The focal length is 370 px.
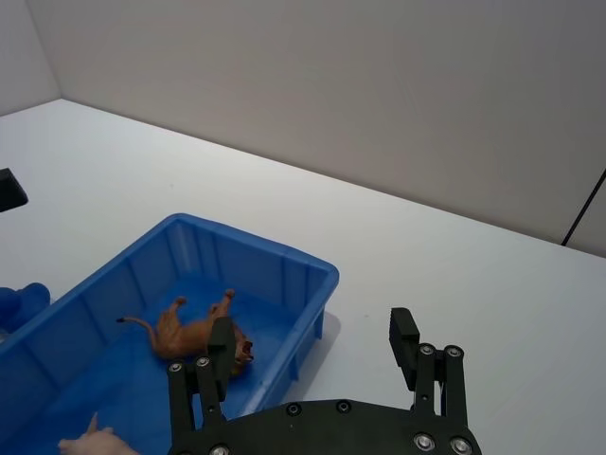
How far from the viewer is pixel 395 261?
42.5cm

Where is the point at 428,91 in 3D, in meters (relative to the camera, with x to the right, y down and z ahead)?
(0.153, -0.164, 0.446)

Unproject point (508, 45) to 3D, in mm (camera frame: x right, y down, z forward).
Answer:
(215, -188, 382)

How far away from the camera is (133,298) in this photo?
33.6 cm

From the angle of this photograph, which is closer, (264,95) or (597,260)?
(597,260)

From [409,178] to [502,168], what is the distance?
11.6 cm

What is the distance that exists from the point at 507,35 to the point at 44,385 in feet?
1.707

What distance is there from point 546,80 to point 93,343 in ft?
1.638

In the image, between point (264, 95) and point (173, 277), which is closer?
point (173, 277)

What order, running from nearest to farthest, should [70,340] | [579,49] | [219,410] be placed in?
[219,410], [70,340], [579,49]

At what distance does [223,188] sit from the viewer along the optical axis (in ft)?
1.776

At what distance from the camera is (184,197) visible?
0.520 metres

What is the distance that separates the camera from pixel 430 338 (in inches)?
13.46

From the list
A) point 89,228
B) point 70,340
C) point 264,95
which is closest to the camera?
point 70,340

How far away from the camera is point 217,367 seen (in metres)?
0.147

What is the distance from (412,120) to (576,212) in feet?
0.728

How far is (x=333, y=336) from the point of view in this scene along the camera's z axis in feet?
1.121

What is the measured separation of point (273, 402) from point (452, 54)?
0.398 metres

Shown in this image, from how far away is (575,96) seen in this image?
37.7 cm

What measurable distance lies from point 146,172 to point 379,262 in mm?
380

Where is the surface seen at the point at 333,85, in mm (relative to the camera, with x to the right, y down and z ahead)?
(44, -191, 501)

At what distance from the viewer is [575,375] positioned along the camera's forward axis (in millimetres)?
316

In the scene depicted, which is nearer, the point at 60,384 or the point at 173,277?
the point at 60,384
